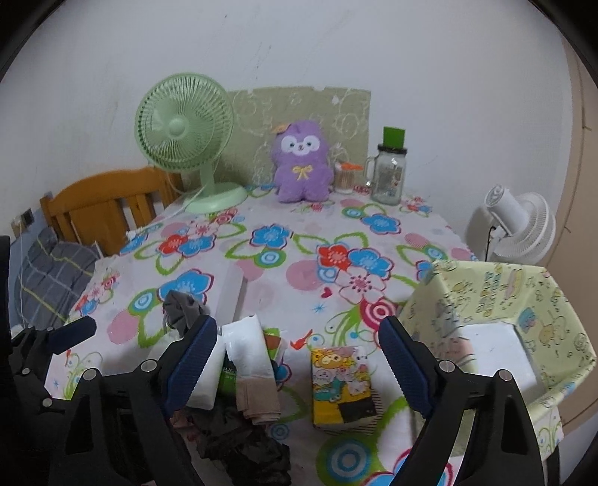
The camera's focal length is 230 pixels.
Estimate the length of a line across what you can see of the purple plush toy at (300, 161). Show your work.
Physical size: about 12.5 cm
Edges: (274, 164), (327, 159)
Size in the image = sqrt((327 - 274)^2 + (164 - 159)^2) = 53 px
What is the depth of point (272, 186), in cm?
62.2
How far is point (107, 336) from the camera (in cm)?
21.5
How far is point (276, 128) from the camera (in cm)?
52.5
